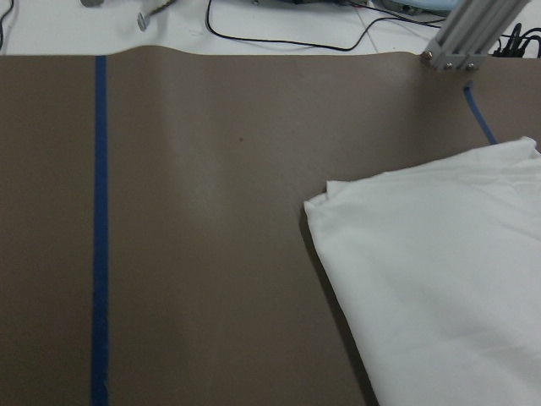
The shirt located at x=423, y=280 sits 32 centimeters from the camera.
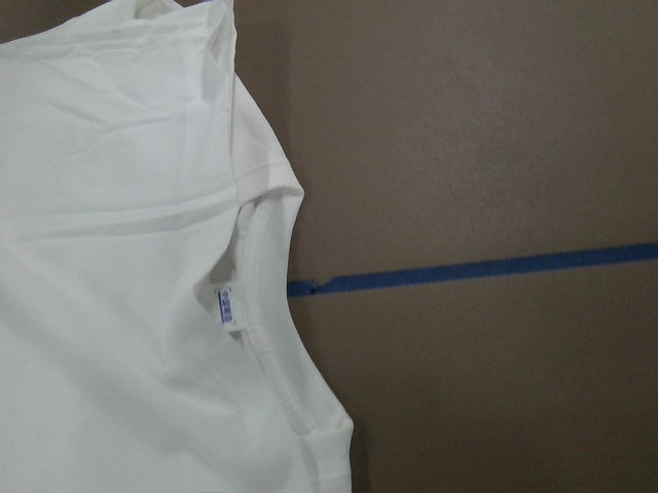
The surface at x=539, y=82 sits 32 centimeters from the camera.
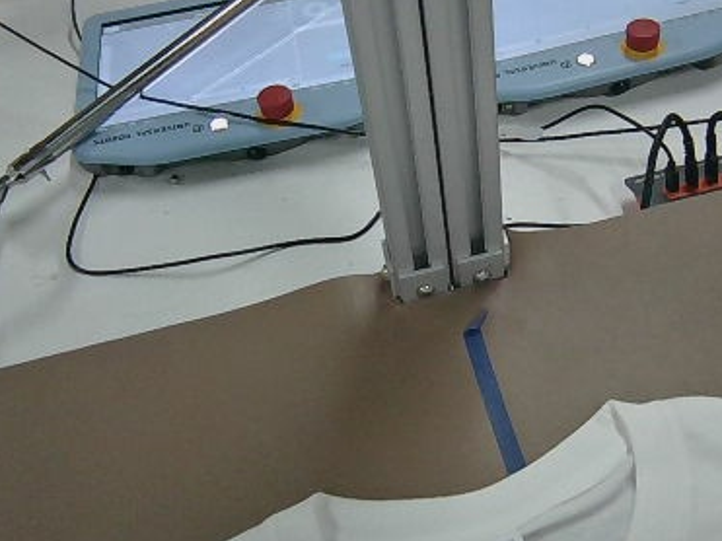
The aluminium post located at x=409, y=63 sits 40 centimeters from the camera.
